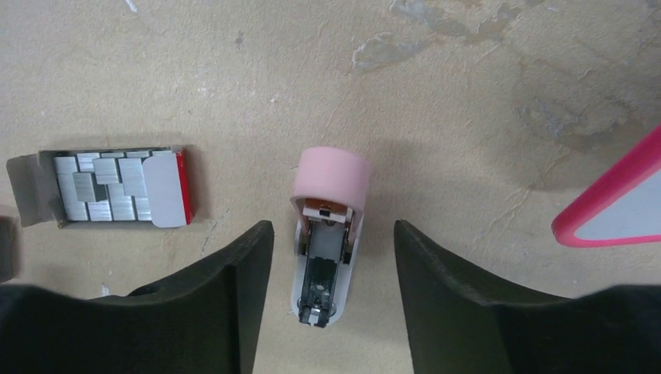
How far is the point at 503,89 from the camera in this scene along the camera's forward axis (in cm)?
14.6

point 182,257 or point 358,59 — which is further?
point 182,257

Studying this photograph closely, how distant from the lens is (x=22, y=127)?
17.0cm

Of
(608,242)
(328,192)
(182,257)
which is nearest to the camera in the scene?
(328,192)

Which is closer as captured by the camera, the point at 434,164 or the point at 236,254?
the point at 236,254

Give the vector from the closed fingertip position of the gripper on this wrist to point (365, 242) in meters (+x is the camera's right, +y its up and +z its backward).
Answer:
(0.016, -0.010, -0.018)

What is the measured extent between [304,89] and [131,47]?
84mm

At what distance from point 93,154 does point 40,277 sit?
8.9cm

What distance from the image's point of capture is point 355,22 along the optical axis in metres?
0.14

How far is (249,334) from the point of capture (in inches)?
4.24

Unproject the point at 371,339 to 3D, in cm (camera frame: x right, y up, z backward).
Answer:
(1.8, -7.8, -18.0)

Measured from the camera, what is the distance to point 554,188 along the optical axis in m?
0.15

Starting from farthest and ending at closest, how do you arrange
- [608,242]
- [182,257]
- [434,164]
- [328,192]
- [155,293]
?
[182,257], [434,164], [608,242], [328,192], [155,293]

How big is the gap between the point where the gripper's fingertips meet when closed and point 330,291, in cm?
3.2

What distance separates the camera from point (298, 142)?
0.16 meters

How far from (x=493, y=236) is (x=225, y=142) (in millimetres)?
136

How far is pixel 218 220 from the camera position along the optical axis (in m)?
0.17

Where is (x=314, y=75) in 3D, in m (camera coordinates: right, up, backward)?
(-0.010, 0.053, -0.152)

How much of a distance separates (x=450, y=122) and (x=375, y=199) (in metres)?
0.05

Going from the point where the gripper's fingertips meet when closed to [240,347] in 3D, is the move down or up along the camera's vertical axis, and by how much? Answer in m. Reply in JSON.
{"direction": "down", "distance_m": 0.030}

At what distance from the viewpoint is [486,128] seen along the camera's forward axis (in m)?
0.15

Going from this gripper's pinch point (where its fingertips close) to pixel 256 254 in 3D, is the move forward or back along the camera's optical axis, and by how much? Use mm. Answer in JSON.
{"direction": "back", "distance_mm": 33}

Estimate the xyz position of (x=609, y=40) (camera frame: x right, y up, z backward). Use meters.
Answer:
(0.112, 0.063, -0.138)

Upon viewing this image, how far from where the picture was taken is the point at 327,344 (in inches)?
7.21

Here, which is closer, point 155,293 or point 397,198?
point 155,293

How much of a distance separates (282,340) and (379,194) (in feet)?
0.32

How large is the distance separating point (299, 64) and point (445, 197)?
0.297ft
